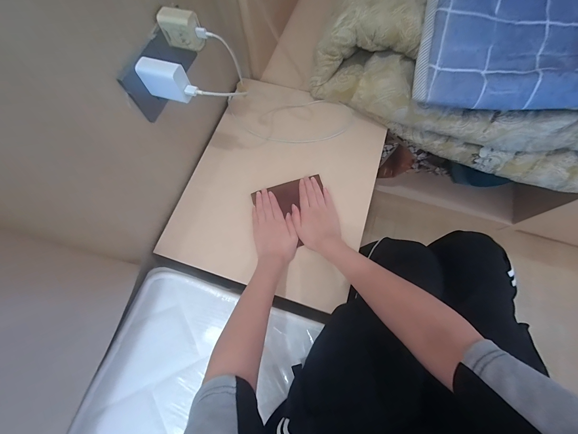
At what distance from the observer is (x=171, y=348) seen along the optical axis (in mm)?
439

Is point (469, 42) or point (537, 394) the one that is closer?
point (537, 394)

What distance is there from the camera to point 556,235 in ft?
4.34

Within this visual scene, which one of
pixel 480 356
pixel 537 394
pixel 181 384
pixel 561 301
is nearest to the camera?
pixel 537 394

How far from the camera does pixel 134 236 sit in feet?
1.48

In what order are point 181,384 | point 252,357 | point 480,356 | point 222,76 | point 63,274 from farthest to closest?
point 222,76 → point 181,384 → point 63,274 → point 252,357 → point 480,356

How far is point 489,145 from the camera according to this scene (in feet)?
1.80

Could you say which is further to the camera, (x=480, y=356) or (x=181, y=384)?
(x=181, y=384)

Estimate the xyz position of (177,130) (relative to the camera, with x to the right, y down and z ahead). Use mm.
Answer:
(-220, -172, 490)

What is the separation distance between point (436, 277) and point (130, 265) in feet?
1.77

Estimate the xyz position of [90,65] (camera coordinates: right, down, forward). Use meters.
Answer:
(-0.244, -0.186, 0.304)

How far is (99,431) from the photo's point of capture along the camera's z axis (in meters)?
0.39

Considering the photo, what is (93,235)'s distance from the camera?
379 millimetres

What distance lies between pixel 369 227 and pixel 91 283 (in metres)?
0.91

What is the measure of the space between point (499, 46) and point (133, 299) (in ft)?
2.61

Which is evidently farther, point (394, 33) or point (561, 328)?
point (561, 328)

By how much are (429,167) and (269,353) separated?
90.3 cm

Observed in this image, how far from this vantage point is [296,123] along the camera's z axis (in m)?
0.59

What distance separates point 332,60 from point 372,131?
17.7 cm

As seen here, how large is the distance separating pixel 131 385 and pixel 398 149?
2.822ft

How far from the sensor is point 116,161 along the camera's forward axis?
382mm

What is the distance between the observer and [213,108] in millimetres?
569

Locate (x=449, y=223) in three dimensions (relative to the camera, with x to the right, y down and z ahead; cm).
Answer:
(65.2, 2.8, 100.5)
